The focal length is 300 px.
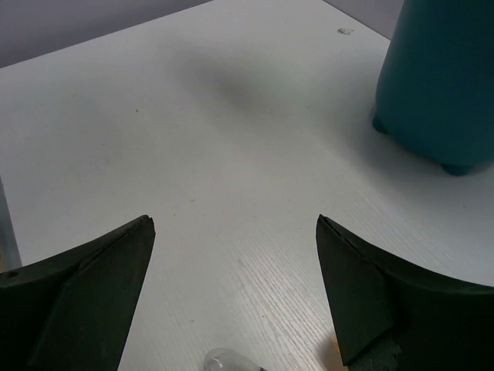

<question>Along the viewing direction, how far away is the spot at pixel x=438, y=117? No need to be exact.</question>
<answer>That's 34 cm.</answer>
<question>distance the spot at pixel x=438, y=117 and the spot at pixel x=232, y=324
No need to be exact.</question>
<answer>They're about 32 cm apart.</answer>
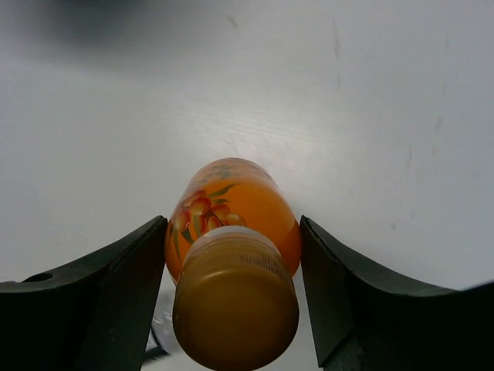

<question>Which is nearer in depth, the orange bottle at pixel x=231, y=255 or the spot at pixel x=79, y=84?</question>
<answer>Going with the orange bottle at pixel x=231, y=255.</answer>
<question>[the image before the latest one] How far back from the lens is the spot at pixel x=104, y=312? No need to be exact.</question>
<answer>Approximately 10 cm.</answer>
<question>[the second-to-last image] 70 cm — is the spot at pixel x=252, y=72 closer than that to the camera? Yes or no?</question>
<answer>Yes.</answer>
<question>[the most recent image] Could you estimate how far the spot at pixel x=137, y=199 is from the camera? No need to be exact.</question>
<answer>34 cm.</answer>
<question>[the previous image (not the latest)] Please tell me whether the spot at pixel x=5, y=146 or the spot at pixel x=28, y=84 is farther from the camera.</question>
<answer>The spot at pixel x=28, y=84, by depth.</answer>
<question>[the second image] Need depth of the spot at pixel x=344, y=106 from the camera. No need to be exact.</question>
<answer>Depth: 32 cm.</answer>
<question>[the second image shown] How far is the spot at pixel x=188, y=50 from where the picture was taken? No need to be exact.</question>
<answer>34 cm from the camera.</answer>
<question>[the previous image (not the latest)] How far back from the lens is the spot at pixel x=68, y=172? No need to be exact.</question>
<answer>Roughly 42 cm from the viewpoint.</answer>
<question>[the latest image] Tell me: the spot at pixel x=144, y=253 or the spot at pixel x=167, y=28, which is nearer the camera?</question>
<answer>Should be the spot at pixel x=144, y=253.</answer>
